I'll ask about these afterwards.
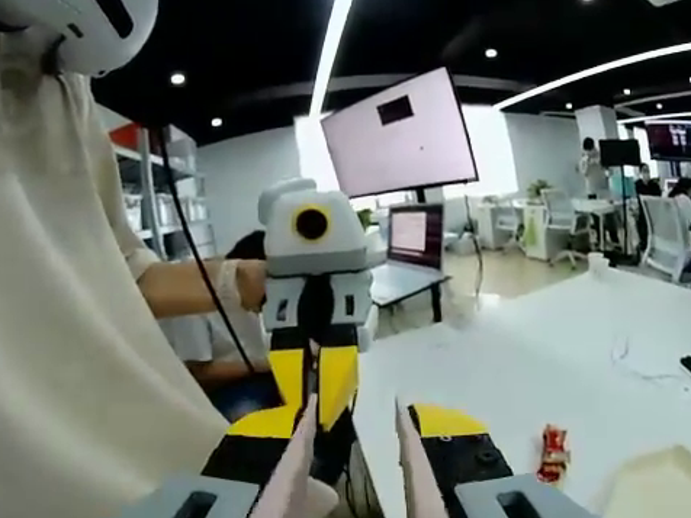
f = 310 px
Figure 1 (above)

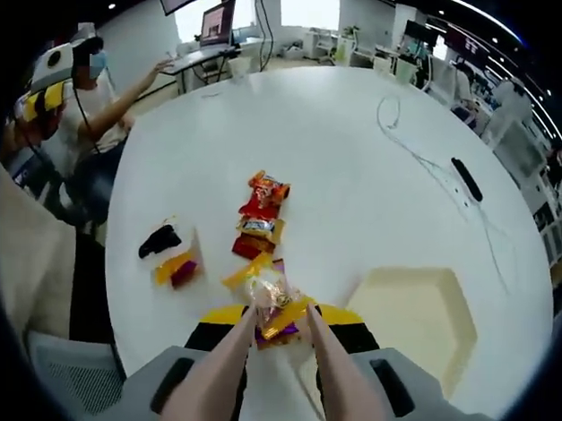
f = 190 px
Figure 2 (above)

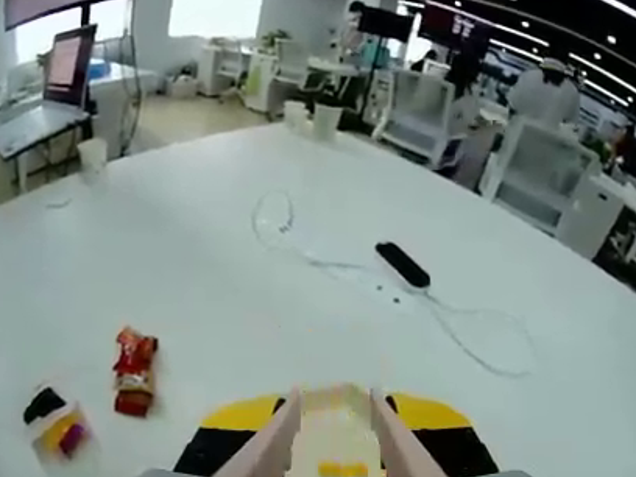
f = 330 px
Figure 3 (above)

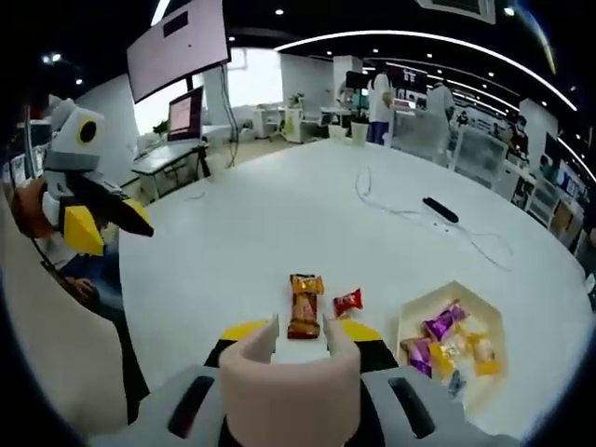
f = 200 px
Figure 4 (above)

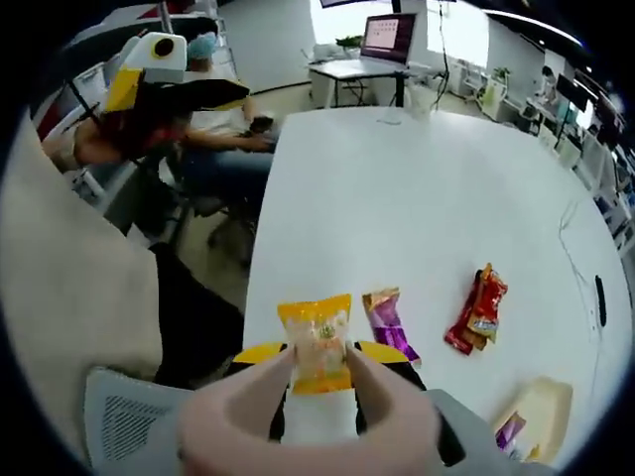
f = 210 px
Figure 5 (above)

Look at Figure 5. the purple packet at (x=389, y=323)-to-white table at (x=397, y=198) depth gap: 11.0 cm
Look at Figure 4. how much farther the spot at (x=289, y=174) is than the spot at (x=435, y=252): 28.8 cm
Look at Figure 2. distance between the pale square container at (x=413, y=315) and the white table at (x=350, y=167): 22.1 cm
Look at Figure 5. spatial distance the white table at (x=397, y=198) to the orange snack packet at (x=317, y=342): 23.9 cm
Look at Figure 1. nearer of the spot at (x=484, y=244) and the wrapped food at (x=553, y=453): The wrapped food at (x=553, y=453)
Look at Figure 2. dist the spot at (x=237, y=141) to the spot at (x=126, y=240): 24.4 cm
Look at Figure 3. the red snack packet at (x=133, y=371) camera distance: 26.7 cm
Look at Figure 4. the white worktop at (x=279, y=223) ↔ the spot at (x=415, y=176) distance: 53.4 cm
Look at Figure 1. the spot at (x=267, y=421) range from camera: 9.0 cm
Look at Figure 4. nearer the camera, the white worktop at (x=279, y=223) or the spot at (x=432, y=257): The spot at (x=432, y=257)
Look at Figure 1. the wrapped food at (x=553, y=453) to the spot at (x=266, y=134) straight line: 487.4 cm
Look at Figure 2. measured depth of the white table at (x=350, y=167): 26.7 cm
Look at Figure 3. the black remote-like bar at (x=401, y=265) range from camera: 52.3 cm
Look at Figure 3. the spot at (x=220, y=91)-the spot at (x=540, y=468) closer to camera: The spot at (x=540, y=468)
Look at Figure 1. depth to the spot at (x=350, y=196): 120.5 cm
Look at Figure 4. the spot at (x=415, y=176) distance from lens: 60.8 cm
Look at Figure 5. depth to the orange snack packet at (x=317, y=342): 12.6 cm
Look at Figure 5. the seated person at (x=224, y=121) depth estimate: 77.6 cm
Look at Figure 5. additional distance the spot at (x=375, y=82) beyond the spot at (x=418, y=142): 175.6 cm
